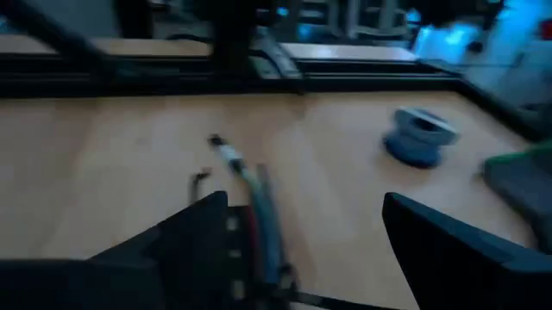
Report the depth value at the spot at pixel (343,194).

It's roughly 26.0 centimeters from the lens.

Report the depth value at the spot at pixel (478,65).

It's roughly 308.9 centimeters from the lens.

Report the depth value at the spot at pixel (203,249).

It's roughly 8.4 centimeters from the lens.

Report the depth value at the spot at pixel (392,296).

It's roughly 19.6 centimeters from the lens.

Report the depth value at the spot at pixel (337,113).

It's roughly 37.0 centimeters from the lens.

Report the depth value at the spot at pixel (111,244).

It's roughly 19.0 centimeters from the lens.

